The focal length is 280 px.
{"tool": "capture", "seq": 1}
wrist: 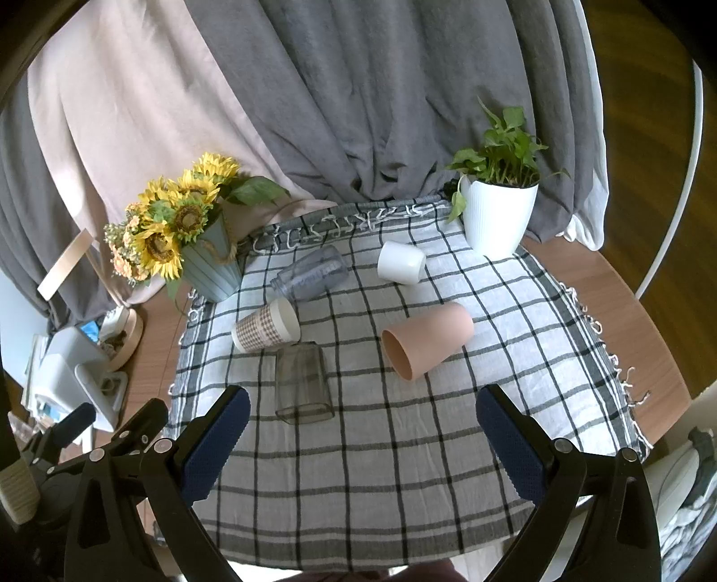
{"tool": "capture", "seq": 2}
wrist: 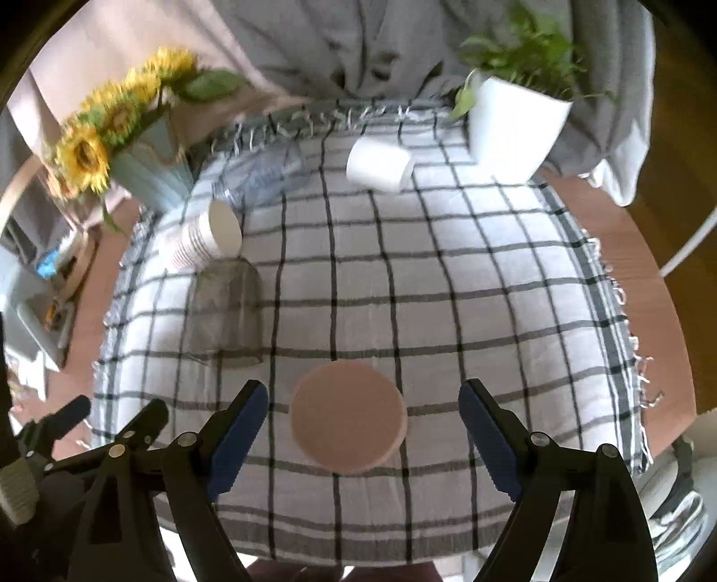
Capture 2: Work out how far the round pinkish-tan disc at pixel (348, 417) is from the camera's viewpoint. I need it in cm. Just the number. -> 12.5
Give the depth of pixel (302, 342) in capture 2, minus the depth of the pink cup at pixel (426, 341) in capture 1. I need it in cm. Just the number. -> -5.8
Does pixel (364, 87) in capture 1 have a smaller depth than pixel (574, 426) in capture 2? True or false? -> false
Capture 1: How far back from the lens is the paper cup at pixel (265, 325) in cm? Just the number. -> 38.0
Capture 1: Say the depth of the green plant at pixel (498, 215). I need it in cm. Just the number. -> 39.5
